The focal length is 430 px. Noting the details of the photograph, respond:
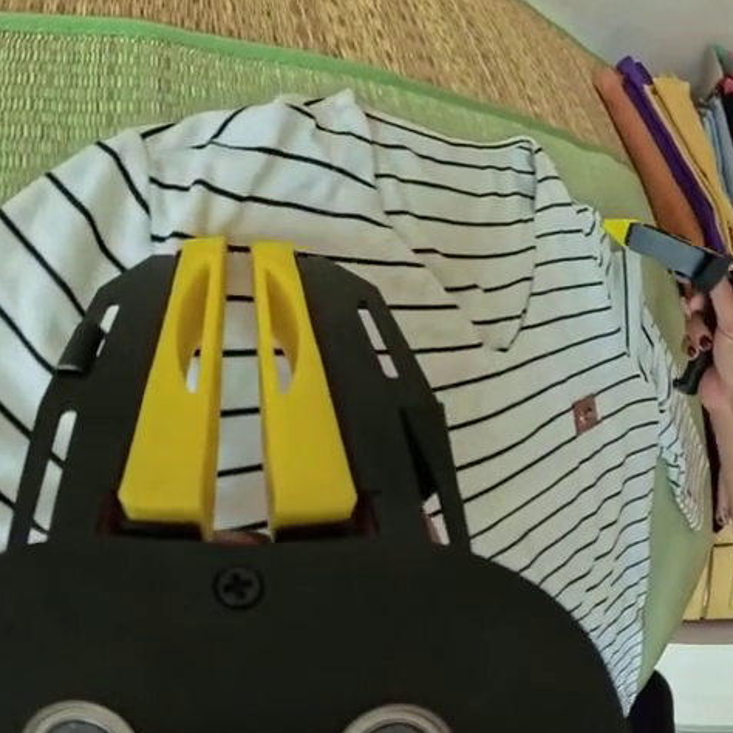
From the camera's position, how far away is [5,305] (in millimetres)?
155

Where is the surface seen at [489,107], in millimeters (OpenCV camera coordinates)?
(167, -296, 466)

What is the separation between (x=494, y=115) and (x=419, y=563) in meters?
0.539

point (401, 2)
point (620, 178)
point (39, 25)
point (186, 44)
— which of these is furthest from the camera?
point (620, 178)

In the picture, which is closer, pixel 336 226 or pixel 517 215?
pixel 336 226

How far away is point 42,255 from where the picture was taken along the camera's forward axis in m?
0.165

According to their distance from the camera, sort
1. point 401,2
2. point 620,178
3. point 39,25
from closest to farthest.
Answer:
point 39,25 → point 401,2 → point 620,178

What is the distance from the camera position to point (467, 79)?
0.453 m

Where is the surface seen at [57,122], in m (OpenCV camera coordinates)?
(-0.168, -0.132, 0.172)

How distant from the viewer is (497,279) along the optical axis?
401 millimetres

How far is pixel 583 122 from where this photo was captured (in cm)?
70.7

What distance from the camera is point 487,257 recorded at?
39.7cm

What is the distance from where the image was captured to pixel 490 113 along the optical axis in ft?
1.525

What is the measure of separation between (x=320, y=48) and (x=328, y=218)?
176mm

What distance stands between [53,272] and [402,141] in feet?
0.977

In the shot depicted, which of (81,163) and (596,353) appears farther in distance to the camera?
(596,353)

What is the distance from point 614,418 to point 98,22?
2.216 feet

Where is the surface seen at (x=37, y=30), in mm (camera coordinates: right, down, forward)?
(-195, -205, 158)

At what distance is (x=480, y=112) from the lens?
0.449 m

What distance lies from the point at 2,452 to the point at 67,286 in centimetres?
8.8

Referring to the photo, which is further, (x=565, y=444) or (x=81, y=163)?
(x=565, y=444)

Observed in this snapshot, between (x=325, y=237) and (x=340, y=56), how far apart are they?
19.3 centimetres

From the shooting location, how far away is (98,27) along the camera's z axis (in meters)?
0.184
